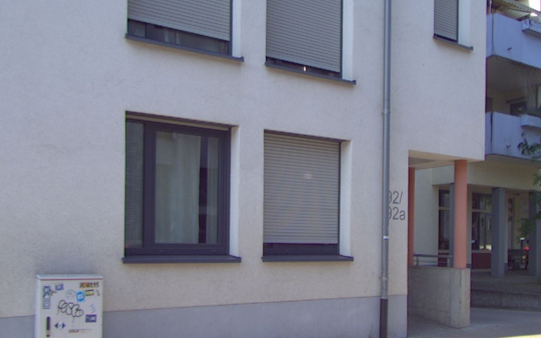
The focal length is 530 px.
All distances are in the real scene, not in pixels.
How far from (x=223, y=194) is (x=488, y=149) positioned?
38.2 feet

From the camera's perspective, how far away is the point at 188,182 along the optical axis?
263 inches

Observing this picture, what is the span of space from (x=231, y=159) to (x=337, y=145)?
1.75 meters

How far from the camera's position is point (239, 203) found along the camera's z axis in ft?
20.9

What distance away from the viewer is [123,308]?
5.55 metres

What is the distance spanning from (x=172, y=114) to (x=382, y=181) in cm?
308

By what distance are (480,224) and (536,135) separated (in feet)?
14.9

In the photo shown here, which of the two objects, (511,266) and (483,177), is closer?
(483,177)

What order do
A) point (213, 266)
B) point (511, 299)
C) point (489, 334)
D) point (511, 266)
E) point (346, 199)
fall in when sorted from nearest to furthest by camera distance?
point (213, 266) → point (346, 199) → point (489, 334) → point (511, 299) → point (511, 266)

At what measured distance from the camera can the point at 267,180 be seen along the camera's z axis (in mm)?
6936

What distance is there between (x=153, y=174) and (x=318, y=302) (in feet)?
8.85

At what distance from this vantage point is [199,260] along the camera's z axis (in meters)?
6.07

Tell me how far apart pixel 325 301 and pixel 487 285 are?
312 inches

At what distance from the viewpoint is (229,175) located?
6.52 meters

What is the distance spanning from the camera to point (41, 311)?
16.0 feet

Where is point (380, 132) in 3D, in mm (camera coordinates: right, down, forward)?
(1550, -491, 7631)

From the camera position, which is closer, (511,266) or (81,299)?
(81,299)

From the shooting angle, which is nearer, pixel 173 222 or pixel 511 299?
pixel 173 222

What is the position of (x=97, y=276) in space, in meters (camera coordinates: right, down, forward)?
(-1.72, 1.02, 5.14)

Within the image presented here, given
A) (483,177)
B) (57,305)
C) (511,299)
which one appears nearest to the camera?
(57,305)

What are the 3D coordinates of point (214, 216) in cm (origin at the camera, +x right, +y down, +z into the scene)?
(-69, 57, 653)

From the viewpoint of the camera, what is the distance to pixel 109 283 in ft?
18.0

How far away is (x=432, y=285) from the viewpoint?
897 cm
